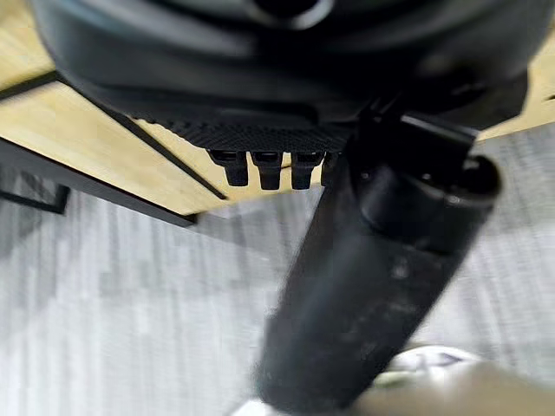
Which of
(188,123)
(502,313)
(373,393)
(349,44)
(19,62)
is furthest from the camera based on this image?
(502,313)

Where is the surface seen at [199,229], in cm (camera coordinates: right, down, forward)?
(-23.6, 3.1, 67.7)

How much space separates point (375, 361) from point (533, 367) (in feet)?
1.987

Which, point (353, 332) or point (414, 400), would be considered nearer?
point (353, 332)

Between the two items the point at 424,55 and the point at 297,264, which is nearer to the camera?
the point at 424,55

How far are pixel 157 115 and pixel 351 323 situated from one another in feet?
0.232

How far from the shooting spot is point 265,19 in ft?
0.137

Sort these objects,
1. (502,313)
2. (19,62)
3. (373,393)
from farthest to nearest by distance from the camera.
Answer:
(502,313), (19,62), (373,393)

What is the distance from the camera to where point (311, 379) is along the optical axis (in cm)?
8.4

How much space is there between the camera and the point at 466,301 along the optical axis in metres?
0.501

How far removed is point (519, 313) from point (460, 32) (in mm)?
628

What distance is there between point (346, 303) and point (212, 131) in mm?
60

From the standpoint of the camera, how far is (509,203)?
0.525 m

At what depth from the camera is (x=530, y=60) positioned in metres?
0.050

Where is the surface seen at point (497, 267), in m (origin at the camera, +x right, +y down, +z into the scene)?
(0.398, 0.097, 0.505)

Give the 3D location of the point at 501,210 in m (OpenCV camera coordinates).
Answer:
(0.422, -0.013, 0.525)

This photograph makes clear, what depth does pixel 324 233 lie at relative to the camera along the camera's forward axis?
64mm

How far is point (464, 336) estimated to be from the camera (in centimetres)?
48.8

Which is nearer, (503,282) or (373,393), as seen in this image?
(373,393)

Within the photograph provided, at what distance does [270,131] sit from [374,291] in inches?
1.96

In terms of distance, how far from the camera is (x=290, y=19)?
0.138ft

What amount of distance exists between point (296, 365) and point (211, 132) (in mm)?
76

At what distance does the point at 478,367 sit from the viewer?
14.9cm
